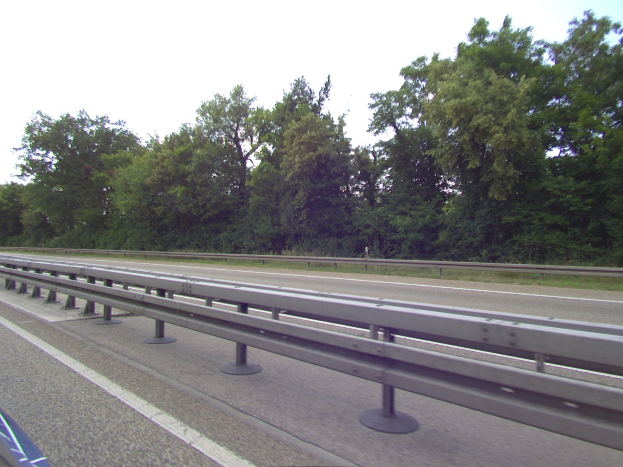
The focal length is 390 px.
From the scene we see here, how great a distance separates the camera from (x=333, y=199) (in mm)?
25446

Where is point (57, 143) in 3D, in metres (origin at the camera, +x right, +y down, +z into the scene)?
(-30.54, -10.49, 46.89)

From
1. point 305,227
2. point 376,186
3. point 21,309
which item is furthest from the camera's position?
point 376,186

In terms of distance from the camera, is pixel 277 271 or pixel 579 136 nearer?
pixel 579 136

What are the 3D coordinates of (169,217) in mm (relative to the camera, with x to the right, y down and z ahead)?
(-12501, -1365, 34341)

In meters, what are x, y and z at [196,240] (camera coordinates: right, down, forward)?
(-10.17, 0.62, 34.55)

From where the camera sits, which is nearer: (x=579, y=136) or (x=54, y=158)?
(x=579, y=136)

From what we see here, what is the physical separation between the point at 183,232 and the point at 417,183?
22.9 m

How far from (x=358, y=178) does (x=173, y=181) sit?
1909 centimetres

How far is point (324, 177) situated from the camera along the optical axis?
83.6 feet

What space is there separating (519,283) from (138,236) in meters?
37.5

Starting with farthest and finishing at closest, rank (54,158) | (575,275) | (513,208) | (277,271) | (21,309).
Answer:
(54,158) > (277,271) > (513,208) > (575,275) > (21,309)

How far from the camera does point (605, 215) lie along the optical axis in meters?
16.3

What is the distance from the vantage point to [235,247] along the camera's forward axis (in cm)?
3121

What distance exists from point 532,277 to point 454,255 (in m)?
4.51

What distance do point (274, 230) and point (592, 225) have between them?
1881cm

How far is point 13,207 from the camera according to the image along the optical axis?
70996 millimetres

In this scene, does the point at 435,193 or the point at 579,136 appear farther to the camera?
the point at 435,193

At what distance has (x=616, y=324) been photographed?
8.16 metres

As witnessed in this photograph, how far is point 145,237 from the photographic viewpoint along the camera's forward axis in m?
40.5

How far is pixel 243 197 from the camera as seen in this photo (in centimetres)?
3727

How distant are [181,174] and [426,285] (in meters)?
25.4

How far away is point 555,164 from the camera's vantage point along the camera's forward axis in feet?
57.4
